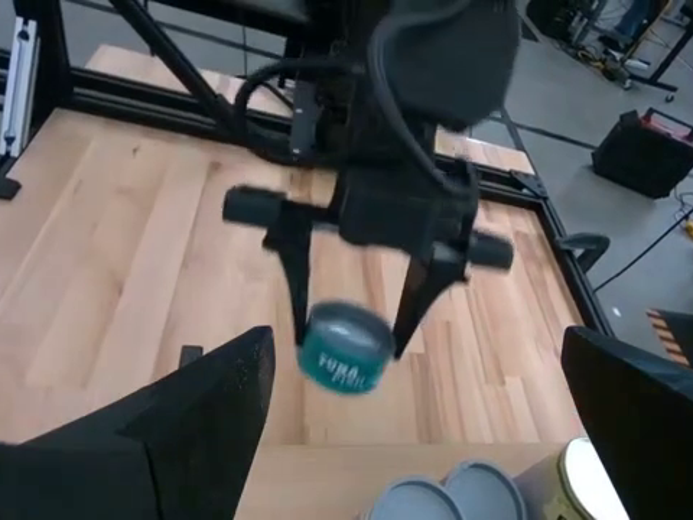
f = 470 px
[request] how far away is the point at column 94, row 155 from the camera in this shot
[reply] approx. 0.596 meters
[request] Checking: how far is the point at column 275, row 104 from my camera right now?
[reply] approx. 0.770 meters
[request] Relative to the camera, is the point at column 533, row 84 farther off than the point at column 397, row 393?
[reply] yes
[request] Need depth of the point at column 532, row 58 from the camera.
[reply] approx. 4.222 meters
